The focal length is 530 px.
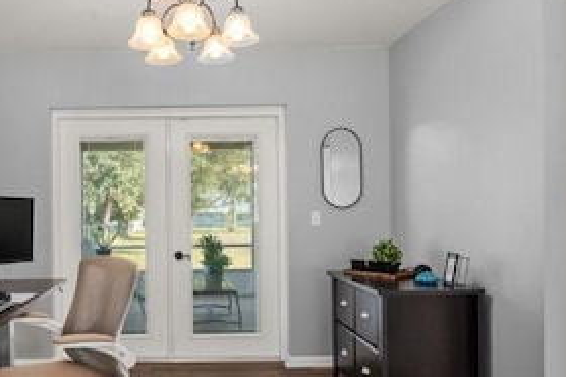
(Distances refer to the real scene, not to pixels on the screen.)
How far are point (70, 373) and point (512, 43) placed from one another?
2671mm

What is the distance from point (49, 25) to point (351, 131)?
94.3 inches

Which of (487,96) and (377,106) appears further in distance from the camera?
(377,106)

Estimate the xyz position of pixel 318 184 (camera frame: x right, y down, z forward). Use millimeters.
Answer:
(235, -23, 4275)

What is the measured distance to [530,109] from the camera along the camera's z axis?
2744 millimetres

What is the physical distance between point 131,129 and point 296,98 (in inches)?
52.7

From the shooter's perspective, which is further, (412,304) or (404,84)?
(404,84)

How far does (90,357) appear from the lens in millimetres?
2204

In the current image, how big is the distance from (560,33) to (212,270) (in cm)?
276

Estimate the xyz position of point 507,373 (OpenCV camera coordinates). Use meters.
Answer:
(1.11, 0.96, 2.89)

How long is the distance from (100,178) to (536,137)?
2968mm

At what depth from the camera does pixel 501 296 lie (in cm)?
296

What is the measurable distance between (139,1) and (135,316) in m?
2.44

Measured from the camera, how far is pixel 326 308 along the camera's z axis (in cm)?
426

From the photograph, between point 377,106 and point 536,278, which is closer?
point 536,278

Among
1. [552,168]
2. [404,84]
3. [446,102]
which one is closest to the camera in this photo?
[552,168]

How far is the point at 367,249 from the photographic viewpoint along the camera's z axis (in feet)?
14.2

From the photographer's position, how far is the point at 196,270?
13.9 feet

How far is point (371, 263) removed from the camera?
11.8 feet

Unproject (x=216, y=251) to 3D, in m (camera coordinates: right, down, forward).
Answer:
(-0.57, 0.52, 4.23)

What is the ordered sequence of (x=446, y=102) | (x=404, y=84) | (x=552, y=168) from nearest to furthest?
(x=552, y=168), (x=446, y=102), (x=404, y=84)

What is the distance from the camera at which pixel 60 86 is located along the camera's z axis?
394cm

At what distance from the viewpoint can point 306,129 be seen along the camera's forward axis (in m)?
4.28
